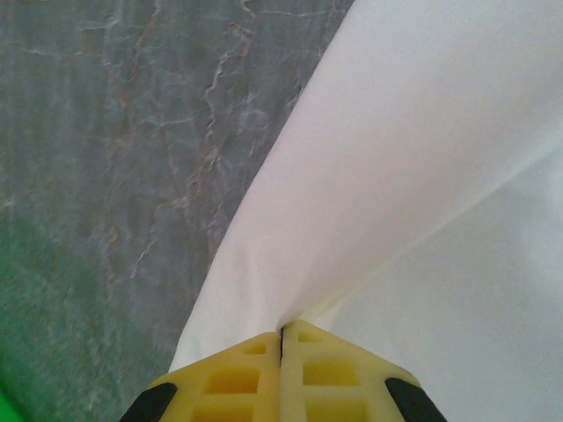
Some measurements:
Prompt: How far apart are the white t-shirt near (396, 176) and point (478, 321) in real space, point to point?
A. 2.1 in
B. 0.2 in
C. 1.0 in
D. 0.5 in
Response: A

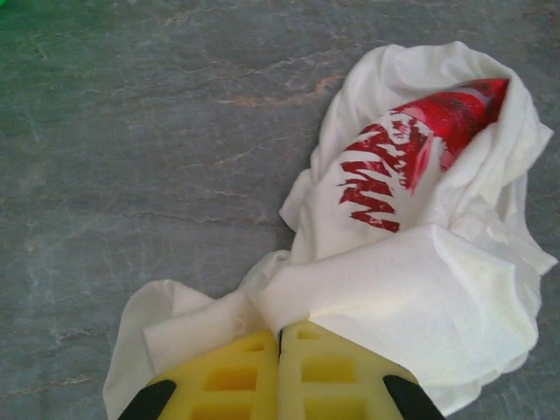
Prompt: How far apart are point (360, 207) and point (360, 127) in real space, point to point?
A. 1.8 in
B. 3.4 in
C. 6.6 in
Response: B

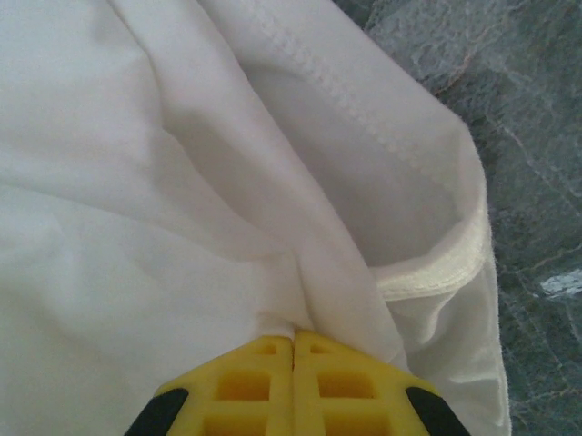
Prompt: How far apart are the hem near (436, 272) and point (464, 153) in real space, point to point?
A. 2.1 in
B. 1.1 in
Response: B

